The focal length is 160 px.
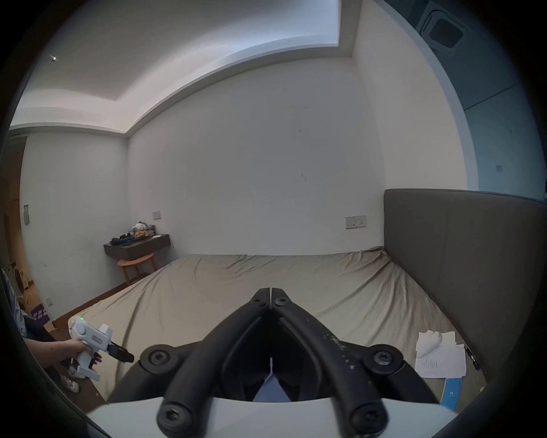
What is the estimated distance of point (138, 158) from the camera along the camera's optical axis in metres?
1.69

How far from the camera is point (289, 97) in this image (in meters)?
1.16

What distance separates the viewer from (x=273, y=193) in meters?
1.33

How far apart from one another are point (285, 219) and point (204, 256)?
923 millimetres

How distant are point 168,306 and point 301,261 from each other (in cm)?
97.9

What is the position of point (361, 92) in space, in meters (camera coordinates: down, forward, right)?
(-1.111, 0.988, 0.773)

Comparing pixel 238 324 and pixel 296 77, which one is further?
pixel 296 77

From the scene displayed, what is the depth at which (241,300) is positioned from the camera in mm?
791

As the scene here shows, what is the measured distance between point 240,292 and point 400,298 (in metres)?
0.86

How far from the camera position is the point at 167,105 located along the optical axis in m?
1.39

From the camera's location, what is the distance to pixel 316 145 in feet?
3.89

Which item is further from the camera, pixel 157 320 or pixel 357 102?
pixel 357 102

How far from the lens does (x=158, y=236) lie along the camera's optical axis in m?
1.62

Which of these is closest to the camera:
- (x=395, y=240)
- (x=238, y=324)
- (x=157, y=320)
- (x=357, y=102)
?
(x=238, y=324)

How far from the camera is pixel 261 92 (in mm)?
1201

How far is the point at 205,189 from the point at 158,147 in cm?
99.1

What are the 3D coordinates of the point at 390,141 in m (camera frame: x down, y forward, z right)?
(-0.568, 0.894, 0.852)

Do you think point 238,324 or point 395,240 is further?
point 395,240

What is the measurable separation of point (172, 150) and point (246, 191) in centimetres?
107.3

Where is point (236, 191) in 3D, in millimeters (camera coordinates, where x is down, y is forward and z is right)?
(-251, 1408, -329)

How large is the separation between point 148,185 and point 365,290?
8.190 ft

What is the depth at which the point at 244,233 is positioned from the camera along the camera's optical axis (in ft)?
4.78

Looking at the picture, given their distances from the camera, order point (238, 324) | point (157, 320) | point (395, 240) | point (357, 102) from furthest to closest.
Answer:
point (357, 102), point (395, 240), point (157, 320), point (238, 324)
